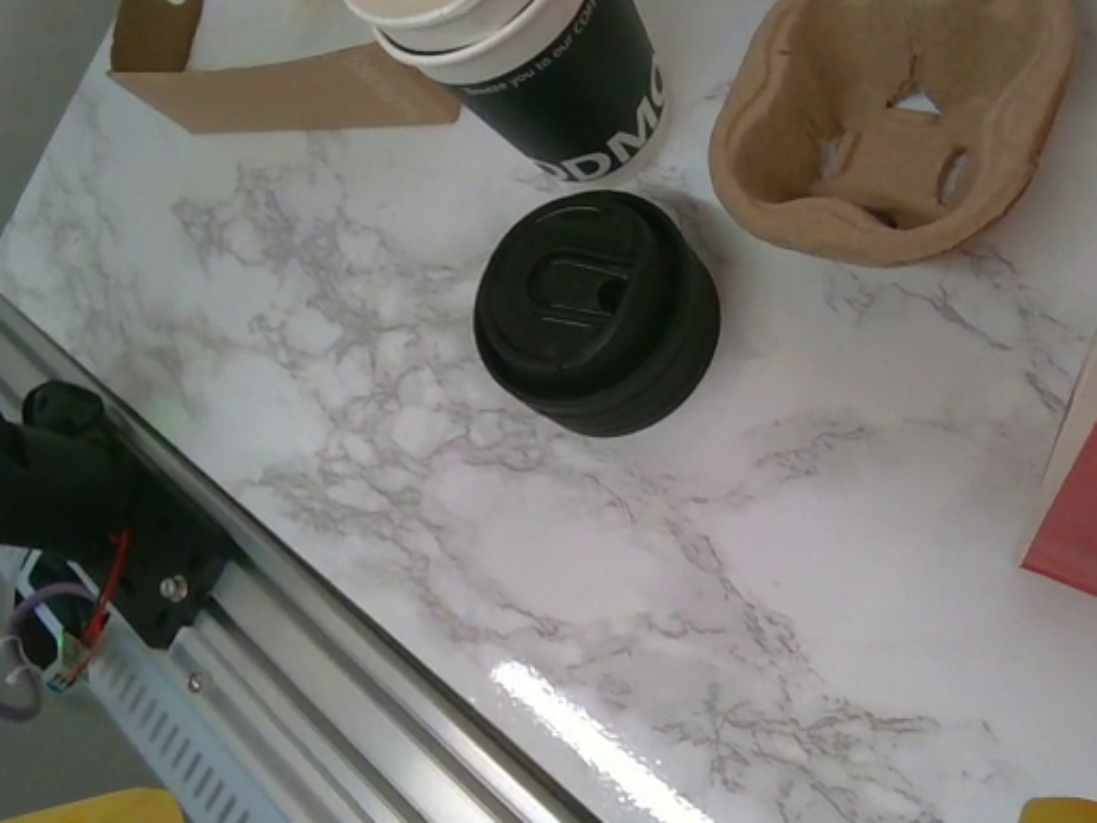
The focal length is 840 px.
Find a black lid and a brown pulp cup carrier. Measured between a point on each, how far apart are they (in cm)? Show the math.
Black lid: pixel (597, 303), depth: about 30.2 cm
Brown pulp cup carrier: pixel (829, 169), depth: about 32.0 cm
Difference in the image plane: about 10.5 cm
Depth difference = 32.0 - 30.2 = 1.8 cm
Total distance = sqrt(difference in the image plane^2 + depth difference^2) = sqrt(10.5^2 + 1.8^2) = 10.7 cm
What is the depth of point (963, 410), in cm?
28.7
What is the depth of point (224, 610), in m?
0.42
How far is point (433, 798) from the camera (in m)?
0.35
